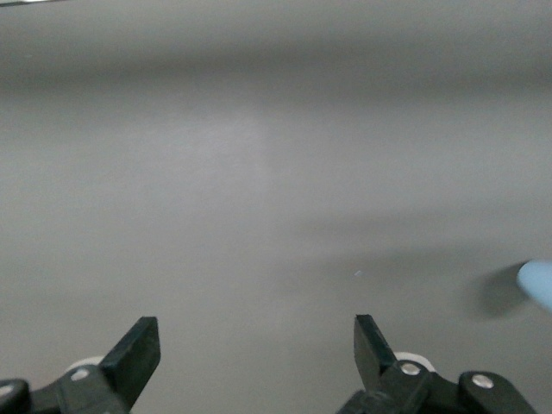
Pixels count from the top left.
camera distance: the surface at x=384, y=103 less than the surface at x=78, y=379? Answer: no
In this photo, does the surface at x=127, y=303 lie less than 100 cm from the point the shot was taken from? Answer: yes
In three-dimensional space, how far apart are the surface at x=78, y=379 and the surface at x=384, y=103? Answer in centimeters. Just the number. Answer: 51.8
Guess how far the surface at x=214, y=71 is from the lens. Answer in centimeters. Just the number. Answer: 51.5
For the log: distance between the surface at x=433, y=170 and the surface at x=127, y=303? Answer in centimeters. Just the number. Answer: 55.6
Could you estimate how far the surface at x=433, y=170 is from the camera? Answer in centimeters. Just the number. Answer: 52.8
